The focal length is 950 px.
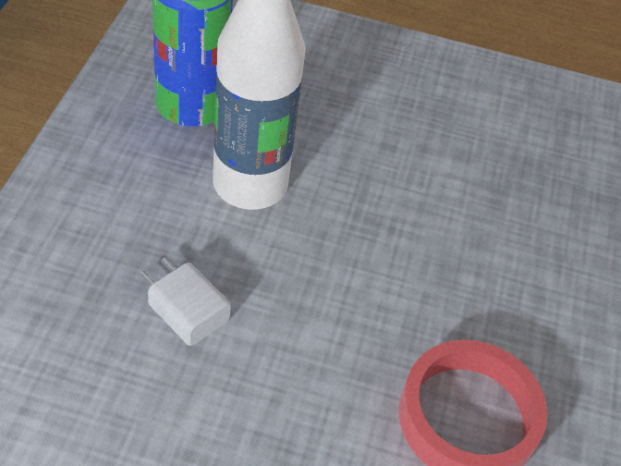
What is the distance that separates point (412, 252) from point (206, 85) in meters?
0.208

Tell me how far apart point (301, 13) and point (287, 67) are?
0.277 meters

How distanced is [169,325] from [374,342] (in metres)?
0.144

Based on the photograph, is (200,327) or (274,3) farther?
(200,327)

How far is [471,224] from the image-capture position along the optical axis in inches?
29.50

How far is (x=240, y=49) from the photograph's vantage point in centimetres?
62.2

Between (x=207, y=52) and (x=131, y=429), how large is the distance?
0.945 ft

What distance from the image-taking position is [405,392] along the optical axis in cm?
62.1

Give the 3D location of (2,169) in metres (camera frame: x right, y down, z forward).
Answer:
(-0.620, -0.127, 1.903)

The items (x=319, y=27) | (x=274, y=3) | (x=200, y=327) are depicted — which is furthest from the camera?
(x=319, y=27)

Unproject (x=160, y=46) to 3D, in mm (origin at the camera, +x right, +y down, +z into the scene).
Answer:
(-115, -142, 724)

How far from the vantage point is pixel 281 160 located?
0.704 m

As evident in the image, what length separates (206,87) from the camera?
2.451 ft

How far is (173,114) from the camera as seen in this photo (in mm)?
769

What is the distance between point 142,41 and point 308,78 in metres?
0.152

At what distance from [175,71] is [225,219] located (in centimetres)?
12.1

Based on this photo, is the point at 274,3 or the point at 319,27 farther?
the point at 319,27

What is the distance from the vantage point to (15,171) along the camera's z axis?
734 millimetres

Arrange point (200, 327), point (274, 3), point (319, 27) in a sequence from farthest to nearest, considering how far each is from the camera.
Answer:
point (319, 27) > point (200, 327) > point (274, 3)

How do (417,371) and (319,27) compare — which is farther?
(319,27)

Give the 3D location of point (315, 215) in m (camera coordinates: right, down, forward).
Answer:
(0.004, -0.013, 0.738)

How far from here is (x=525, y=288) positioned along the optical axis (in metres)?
0.714

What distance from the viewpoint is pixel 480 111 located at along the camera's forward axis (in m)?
0.832
